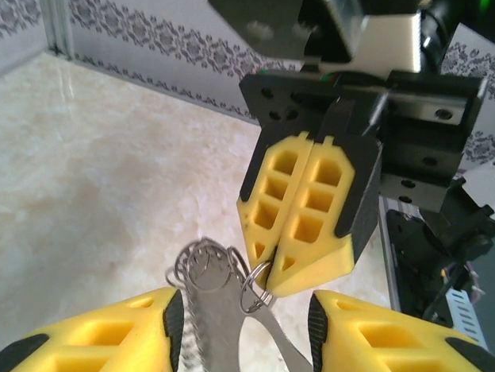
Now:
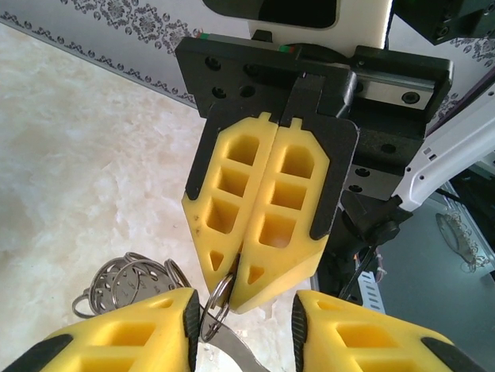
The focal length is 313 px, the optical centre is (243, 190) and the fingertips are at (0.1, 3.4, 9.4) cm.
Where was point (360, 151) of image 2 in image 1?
[403, 164]
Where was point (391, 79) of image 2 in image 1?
[423, 98]
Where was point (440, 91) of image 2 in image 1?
[472, 106]
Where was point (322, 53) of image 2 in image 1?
[360, 79]
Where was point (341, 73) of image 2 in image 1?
[370, 96]
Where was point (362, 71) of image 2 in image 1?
[397, 93]
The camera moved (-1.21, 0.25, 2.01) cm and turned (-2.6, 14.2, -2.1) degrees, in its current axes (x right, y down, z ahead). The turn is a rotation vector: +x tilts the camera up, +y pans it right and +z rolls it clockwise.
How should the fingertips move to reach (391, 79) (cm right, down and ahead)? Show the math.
Same point in image 1: (423, 98)
Lens distortion: small
Without the rotation = (423, 98) rotated by (2.6, -14.2, 2.1) degrees = (336, 97)
Shift in x = 336 - 391 = -55 px
Pixels from centre = 336 - 243 = 93 px
Depth = (focal length * move right - pixels from centre * move ahead) / shift = (313 * (-1.21) - 93 * 2.01) / (-55) = (-378.73 - 186.93) / (-55) = -565.66 / (-55) = 10.3 cm
Right of the camera = (x - centre x) * depth / focal length = (391 - 243) * 10.3 / 313 = 4.9 cm
Down from the camera = (y - centre y) * depth / focal length = (79 - 190) * 10.3 / 313 = -3.7 cm
Offset = (right, down, depth) - fingertips = (4.9, -3.7, 10.3) - (0.1, 3.4, 9.4) = (4.8, -7.1, 0.9) cm
If I closed now, would that point be between the fingertips? no
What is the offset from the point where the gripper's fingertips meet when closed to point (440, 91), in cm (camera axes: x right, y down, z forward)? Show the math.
Same point in image 1: (472, 106)
Lens distortion: small
Without the rotation = (472, 106) rotated by (2.6, -14.2, 2.1) degrees = (374, 109)
Shift in x = 374 - 440 = -66 px
Pixels from centre = 374 - 243 = 131 px
Depth = (focal length * move right - pixels from centre * move ahead) / shift = (313 * (-1.21) - 131 * 2.01) / (-66) = (-378.73 - 263.31) / (-66) = -642.04 / (-66) = 9.7 cm
Right of the camera = (x - centre x) * depth / focal length = (440 - 243) * 9.7 / 313 = 6.1 cm
Down from the camera = (y - centre y) * depth / focal length = (91 - 190) * 9.7 / 313 = -3.1 cm
Offset = (right, down, depth) - fingertips = (6.1, -3.1, 9.7) - (0.1, 3.4, 9.4) = (6.0, -6.5, 0.3) cm
If I closed now, would that point be between the fingertips? no
